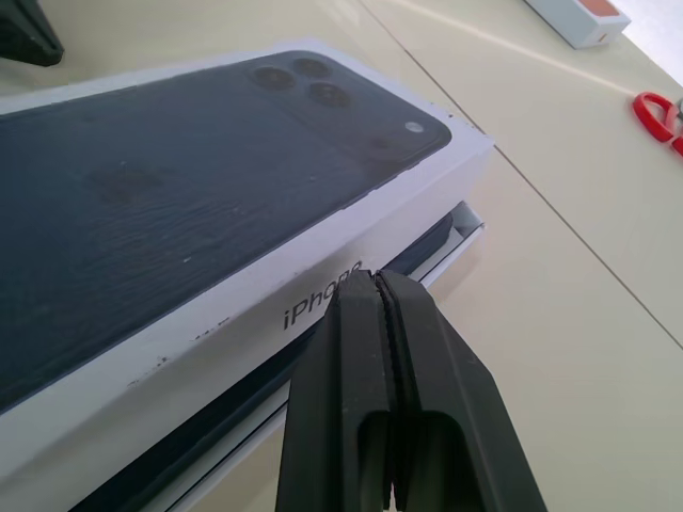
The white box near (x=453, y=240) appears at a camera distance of 170 millimeters.
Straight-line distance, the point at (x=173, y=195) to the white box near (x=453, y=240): 111 millimeters.
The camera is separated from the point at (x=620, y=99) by 383 millimeters.
